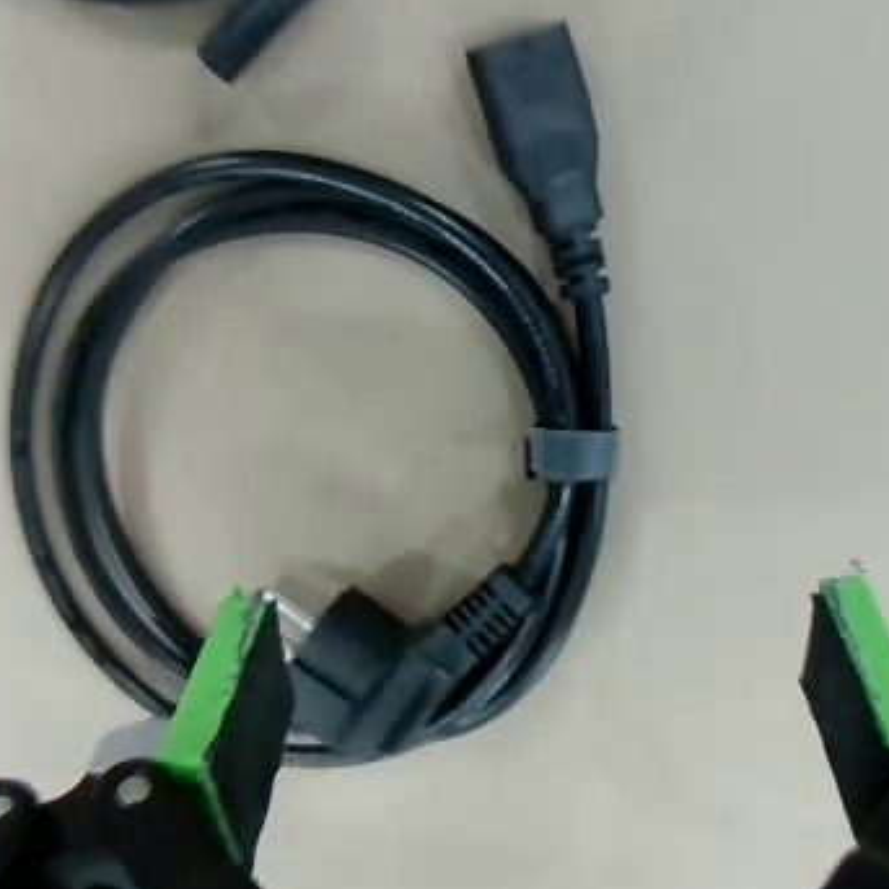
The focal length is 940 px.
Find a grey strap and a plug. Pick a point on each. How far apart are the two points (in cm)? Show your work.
Grey strap: at (558, 452), depth ~ 20.8 cm
Plug: at (374, 677), depth ~ 20.5 cm
Offset in the image plane ~ 6.7 cm
Depth offset = 20.8 - 20.5 = 0.3 cm
Straight-line distance = sqrt(offset in the image plane**2 + depth offset**2) = sqrt(6.7**2 + 0.3**2) = 6.7 cm
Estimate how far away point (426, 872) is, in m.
0.259
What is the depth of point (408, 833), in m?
0.255
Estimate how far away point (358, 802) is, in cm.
25.2
